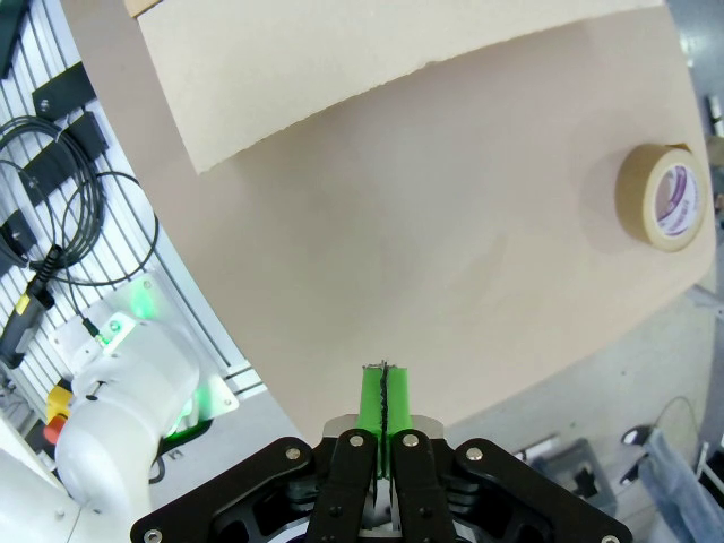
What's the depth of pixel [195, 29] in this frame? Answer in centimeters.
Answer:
18.8 centimeters.
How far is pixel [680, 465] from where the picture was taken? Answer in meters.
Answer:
1.409 meters.
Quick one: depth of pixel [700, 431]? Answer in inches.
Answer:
74.6 inches.
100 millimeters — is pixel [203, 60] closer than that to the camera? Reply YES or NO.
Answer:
NO.
